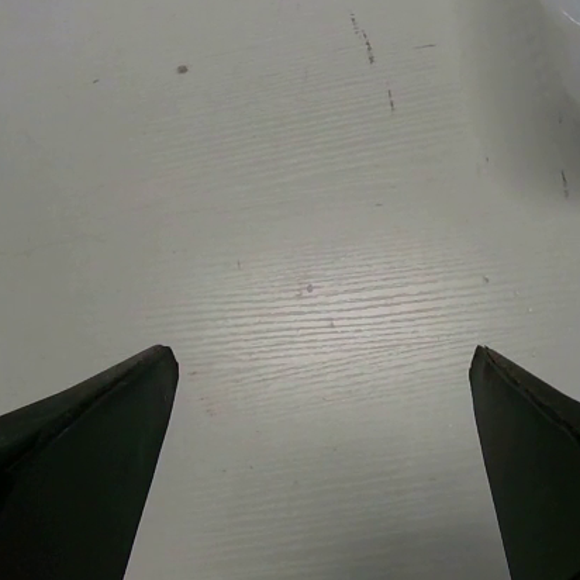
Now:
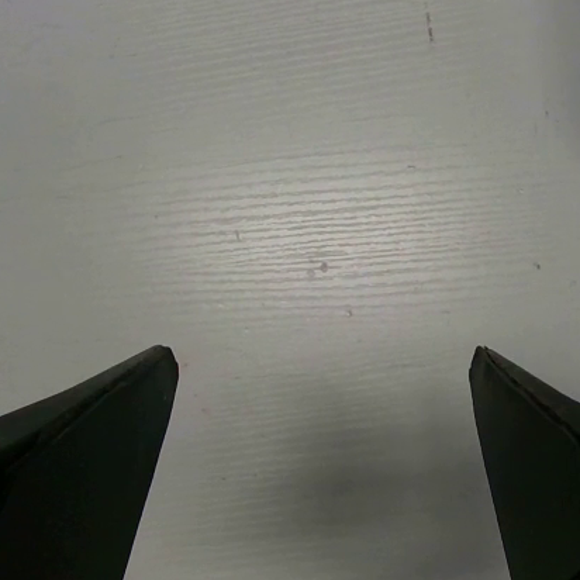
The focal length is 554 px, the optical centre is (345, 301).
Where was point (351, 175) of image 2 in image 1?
[331, 214]
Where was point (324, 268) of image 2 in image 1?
[310, 288]
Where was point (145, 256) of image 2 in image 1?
[163, 285]
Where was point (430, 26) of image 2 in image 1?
[391, 99]
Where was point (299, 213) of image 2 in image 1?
[289, 245]
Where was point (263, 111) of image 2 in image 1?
[261, 168]
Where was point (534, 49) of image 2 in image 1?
[473, 112]
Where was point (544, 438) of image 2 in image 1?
on the gripper
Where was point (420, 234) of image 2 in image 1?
[388, 258]
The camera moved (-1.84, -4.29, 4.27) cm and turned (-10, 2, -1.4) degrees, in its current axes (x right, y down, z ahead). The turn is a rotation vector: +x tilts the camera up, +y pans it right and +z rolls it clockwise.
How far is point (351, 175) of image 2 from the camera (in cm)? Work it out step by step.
Match in image 1: (331, 214)
Lens distortion: small
With the camera's turn undone = (331, 214) rotated by (10, -2, 1.4) degrees = (314, 110)
Disparity in y = 110 − 175 = -65 px
Pixels from centre = 110 − 301 = -191 px
Depth = (focal length × move down − pixels from centre × move ahead) ÷ disparity = (554 × (-4.29) − (-191) × 4.27) ÷ (-65) = (-2376.66 − (-815.57)) ÷ (-65) = -1561.09 ÷ (-65) = 24.0 cm
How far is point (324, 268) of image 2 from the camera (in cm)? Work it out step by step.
Match in image 1: (310, 288)
Lens distortion: small
With the camera's turn undone = (310, 288) rotated by (10, -2, 1.4) degrees = (291, 189)
Disparity in y = 189 − 268 = -79 px
Pixels from centre = 189 − 301 = -112 px
Depth = (focal length × move down − pixels from centre × move ahead) ÷ disparity = (554 × (-4.29) − (-112) × 4.27) ÷ (-79) = (-2376.66 − (-478.24)) ÷ (-79) = -1898.42 ÷ (-79) = 24.0 cm
